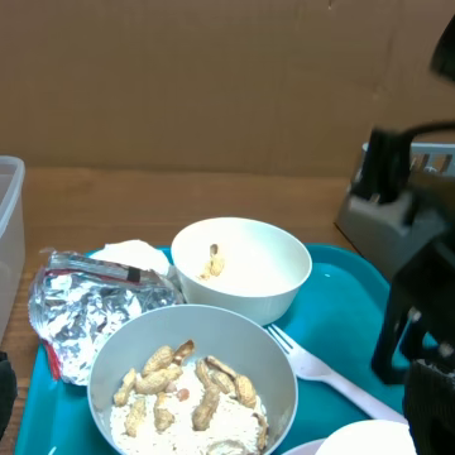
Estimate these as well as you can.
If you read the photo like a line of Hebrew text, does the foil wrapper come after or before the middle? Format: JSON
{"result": "after"}

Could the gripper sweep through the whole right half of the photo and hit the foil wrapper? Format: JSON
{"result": "no"}

